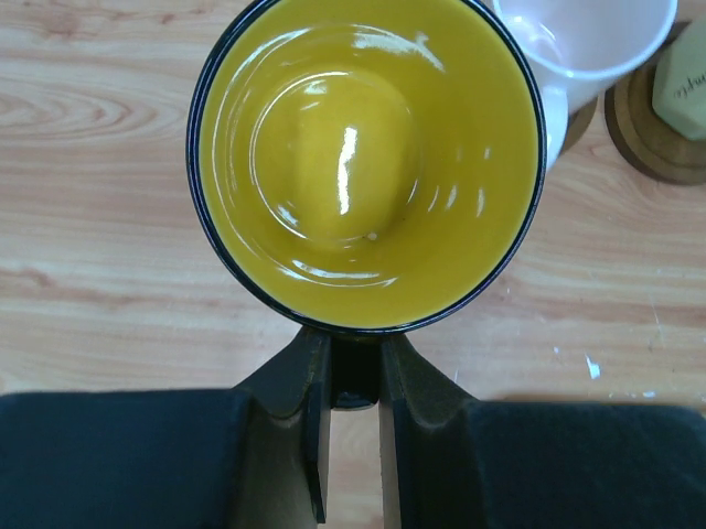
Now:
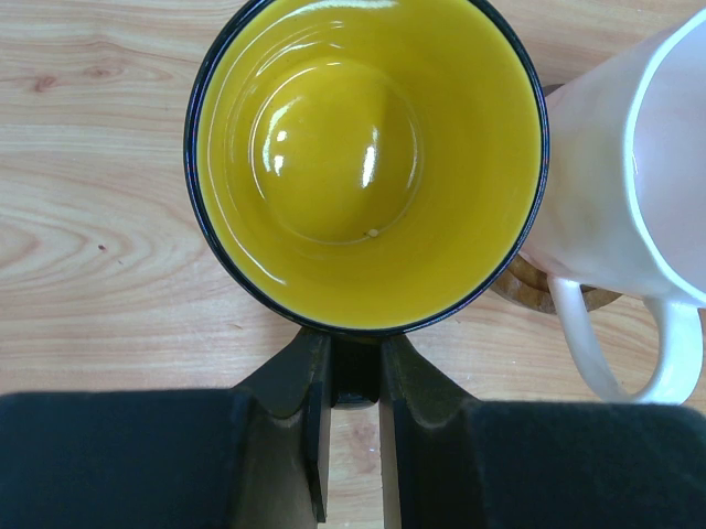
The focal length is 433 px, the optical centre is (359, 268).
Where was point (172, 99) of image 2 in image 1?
hidden
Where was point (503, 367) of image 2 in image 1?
hidden
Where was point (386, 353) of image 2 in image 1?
on the gripper
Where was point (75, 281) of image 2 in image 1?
[176, 138]
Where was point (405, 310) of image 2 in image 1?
moved
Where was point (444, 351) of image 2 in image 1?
hidden
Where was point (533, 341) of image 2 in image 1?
hidden
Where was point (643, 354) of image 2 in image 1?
[593, 210]
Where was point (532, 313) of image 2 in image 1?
hidden
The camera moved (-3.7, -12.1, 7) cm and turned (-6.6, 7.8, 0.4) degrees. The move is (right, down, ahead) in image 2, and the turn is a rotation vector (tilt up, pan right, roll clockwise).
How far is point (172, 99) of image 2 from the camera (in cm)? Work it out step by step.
Match in image 1: hidden, so can't triangulate
Depth ≈ 18.1 cm
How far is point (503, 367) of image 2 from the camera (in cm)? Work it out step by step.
Match in image 1: hidden, so can't triangulate
Depth ≈ 21.8 cm
